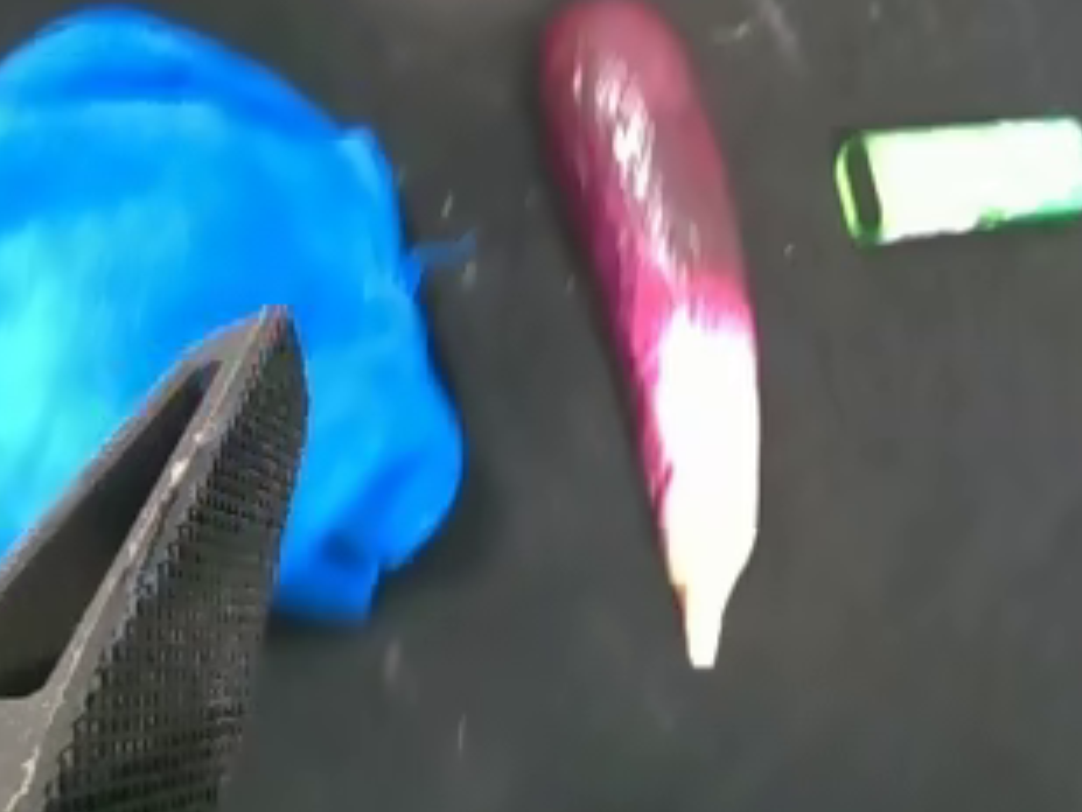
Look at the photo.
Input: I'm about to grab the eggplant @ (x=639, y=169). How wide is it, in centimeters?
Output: 3.4 centimeters.
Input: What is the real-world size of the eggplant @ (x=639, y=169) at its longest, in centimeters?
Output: 15.0 centimeters.
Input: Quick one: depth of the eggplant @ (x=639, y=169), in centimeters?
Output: 28.1 centimeters.
